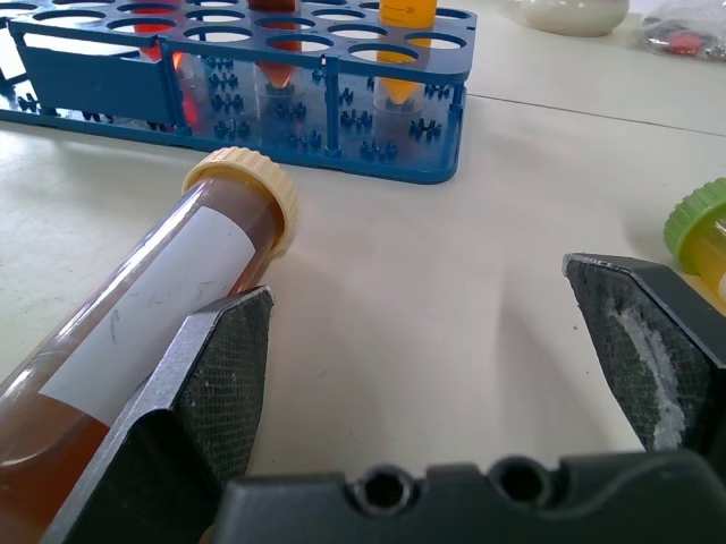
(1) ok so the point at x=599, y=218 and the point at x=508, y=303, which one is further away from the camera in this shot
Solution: The point at x=599, y=218 is further.
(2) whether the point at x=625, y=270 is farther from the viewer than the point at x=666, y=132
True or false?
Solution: False
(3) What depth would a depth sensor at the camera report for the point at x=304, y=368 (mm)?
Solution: 115 mm or so.
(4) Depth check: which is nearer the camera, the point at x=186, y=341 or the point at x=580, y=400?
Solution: The point at x=186, y=341.
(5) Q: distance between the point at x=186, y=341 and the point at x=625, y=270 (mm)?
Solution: Approximately 76 mm.
